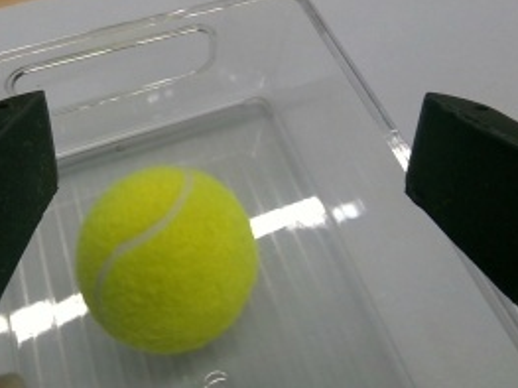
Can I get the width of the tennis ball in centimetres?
6.4
